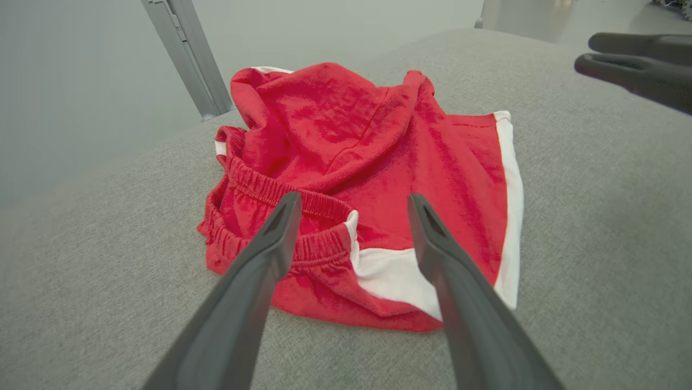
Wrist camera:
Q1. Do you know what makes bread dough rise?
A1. Yeast.

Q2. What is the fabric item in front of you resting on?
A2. It is resting on a grey, speckled surface.

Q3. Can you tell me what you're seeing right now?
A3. I see a crumpled red piece of clothing with white trim lying on a grey surface, with dark gripper fingers reaching in from the edges.

Q4. At what distance from the camera does the spot at pixel column 133, row 292 appear?
A4. I'd say 168 millimetres.

Q5. Calculate the distance from the spot at pixel column 465, row 168 to the spot at pixel column 317, row 237.
A5. Roughly 132 millimetres.

Q6. Determine the additional camera distance of the spot at pixel column 81, row 231 over the spot at pixel column 317, row 237.
A6. About 71 millimetres.

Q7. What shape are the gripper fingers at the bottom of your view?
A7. They are long and narrow, tapering towards rounded tips.

Q8. Distance between the spot at pixel column 133, row 292 and the garment @ column 346, row 125 please
A8. Just about 192 millimetres.

